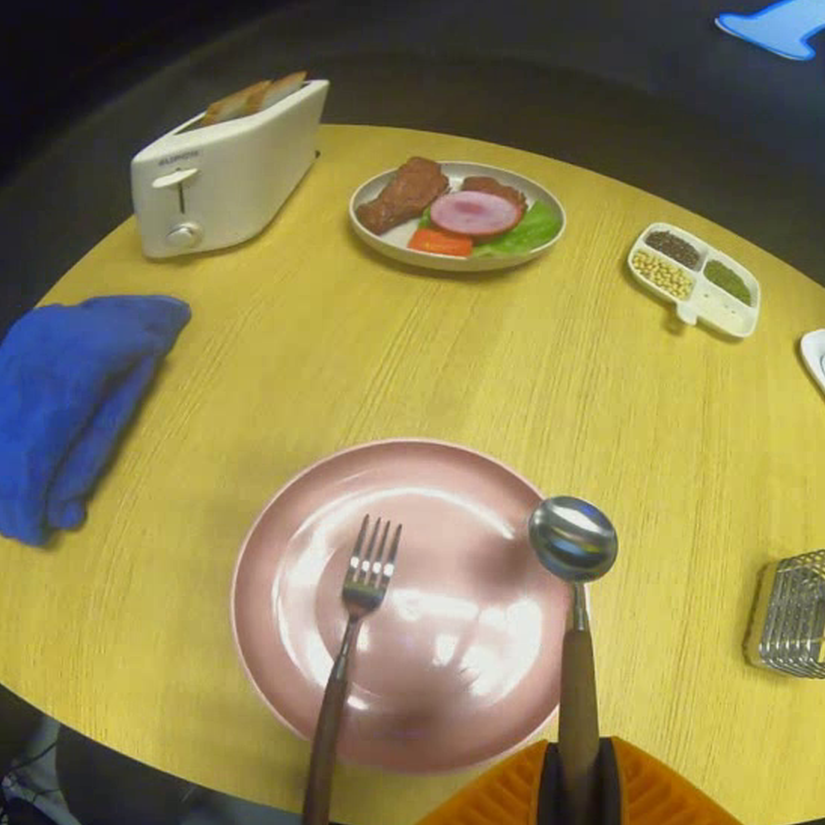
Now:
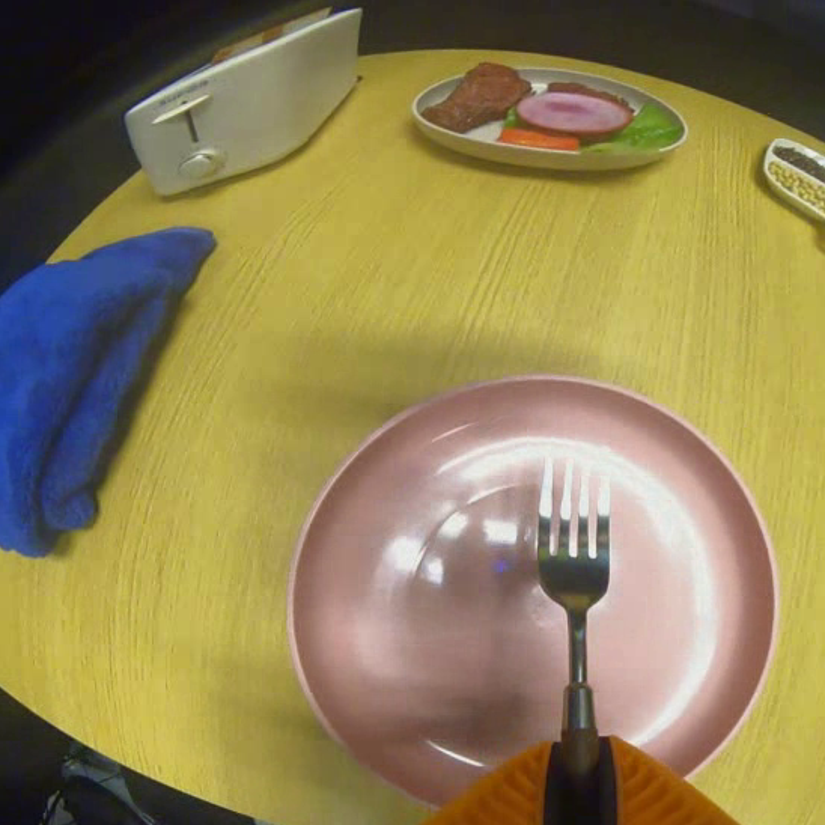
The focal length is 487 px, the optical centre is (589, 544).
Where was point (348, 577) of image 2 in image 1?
[277, 588]
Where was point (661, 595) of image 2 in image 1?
[499, 604]
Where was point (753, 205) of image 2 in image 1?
[611, 294]
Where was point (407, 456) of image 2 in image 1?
[322, 493]
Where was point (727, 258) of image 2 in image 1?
[578, 346]
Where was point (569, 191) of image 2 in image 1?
[459, 291]
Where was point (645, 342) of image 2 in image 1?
[499, 417]
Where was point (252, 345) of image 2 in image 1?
[213, 404]
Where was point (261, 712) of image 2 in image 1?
[198, 687]
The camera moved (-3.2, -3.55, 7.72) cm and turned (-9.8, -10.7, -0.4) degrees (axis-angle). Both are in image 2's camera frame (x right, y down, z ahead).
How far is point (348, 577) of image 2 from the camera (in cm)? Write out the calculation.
In image 1: (277, 588)
Lens distortion: too large to triangulate
Estimated depth ~ 17.9 cm
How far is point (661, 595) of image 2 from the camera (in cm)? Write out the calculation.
In image 1: (499, 604)
Lens distortion: too large to triangulate
Estimated depth ~ 21.9 cm
